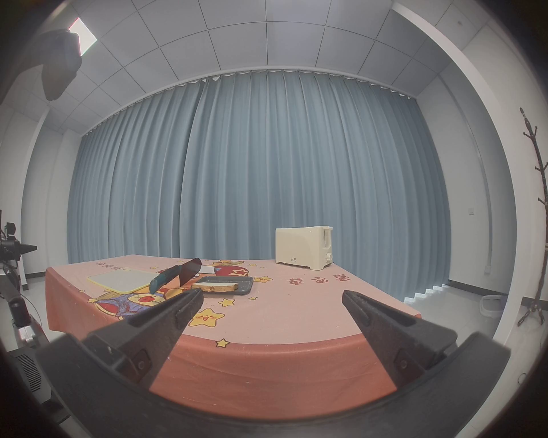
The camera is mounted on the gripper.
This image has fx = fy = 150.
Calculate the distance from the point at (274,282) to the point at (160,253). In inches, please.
About 52.9 inches.
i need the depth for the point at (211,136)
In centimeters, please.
About 127.5 centimeters.
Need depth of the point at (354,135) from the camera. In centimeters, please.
About 128.8 centimeters.
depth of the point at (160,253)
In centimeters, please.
About 119.2 centimeters.
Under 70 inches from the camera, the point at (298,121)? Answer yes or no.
Yes.
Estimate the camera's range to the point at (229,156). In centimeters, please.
About 126.9 centimeters.
